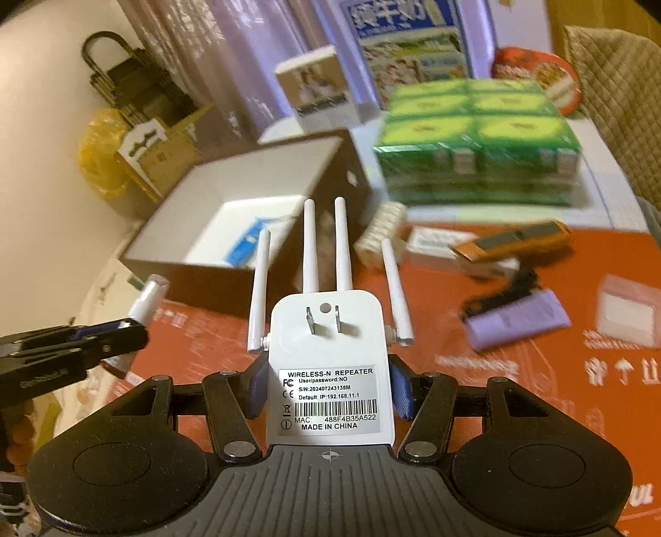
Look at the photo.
> The spot at (327, 90) or the spot at (507, 248), which one's closer? Format: JSON
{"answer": "spot at (507, 248)"}
> Which has the larger distance to the camera, the spot at (436, 294) or the spot at (250, 111)? Format: JSON
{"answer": "spot at (250, 111)"}
> Where along the depth axis is the spot at (145, 78), counting from the camera? In inches, please. Format: JSON
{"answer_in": 54.3}
